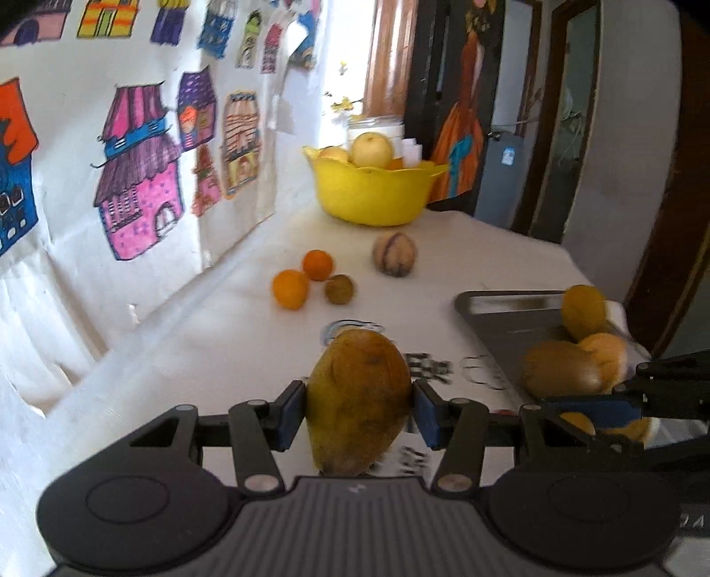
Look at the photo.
If a photographer sorted just the yellow-brown mango and the striped pale fruit at 395,254 into near and far layers, would the striped pale fruit at 395,254 go in the background or the foreground?
a. the background
b. the foreground
a
Suppose the striped pale fruit at 395,254 and the yellow-brown mango were shifted, keeping their distances from the camera, so it looked straight through both. Which would be in front, the striped pale fruit at 395,254 or the yellow-brown mango?
a. the striped pale fruit
b. the yellow-brown mango
b
